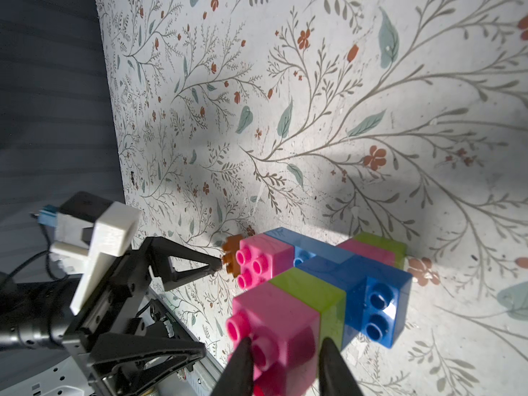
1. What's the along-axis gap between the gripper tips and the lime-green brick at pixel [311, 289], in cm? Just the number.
1.9
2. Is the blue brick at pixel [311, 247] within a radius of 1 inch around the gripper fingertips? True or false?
false
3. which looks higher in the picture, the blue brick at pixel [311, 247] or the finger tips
the blue brick at pixel [311, 247]
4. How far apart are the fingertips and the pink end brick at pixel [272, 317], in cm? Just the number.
1.7
